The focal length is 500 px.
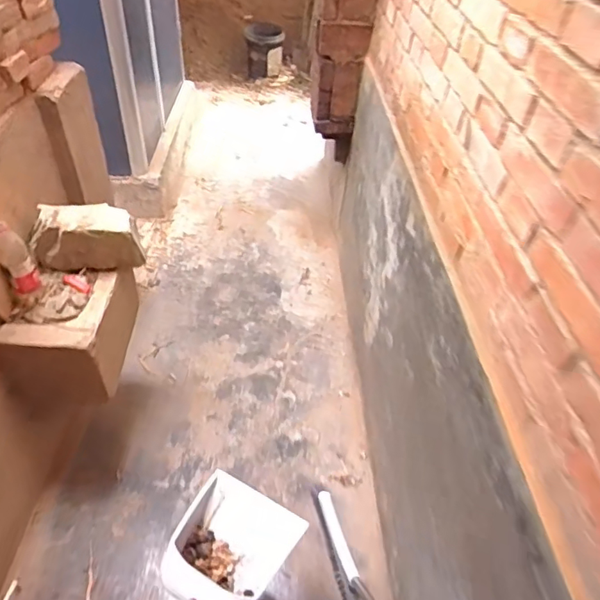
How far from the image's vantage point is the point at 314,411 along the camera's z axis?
1.854 metres

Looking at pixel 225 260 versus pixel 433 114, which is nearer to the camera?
pixel 433 114

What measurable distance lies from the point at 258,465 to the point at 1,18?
147.9cm

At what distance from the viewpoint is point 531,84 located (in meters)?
0.716

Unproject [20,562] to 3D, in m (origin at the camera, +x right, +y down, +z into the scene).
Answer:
(-0.784, 0.735, 1.397)

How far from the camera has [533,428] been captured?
701mm

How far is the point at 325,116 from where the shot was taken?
213.6cm

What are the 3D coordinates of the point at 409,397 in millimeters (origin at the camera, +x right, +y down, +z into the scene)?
(270, 240, 1239)

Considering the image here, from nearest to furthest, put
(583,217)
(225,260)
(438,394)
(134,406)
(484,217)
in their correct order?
(583,217) < (484,217) < (438,394) < (134,406) < (225,260)

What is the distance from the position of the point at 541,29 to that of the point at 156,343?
173.6 cm

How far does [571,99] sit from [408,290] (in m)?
0.688

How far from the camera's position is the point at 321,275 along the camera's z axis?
246.3 centimetres

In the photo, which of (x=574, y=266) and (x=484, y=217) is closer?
(x=574, y=266)

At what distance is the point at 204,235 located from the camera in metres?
2.700

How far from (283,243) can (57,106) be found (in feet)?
4.439

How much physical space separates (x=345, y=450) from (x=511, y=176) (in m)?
1.211

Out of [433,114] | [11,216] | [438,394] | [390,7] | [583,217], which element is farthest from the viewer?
[390,7]

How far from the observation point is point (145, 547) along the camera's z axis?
1.447 metres

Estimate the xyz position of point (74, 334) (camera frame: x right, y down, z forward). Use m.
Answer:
(-0.565, 0.087, 1.237)

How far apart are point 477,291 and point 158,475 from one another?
48.51 inches

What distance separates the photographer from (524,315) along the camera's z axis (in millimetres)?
729

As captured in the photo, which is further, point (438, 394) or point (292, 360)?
point (292, 360)

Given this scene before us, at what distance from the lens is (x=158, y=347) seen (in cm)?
204.4
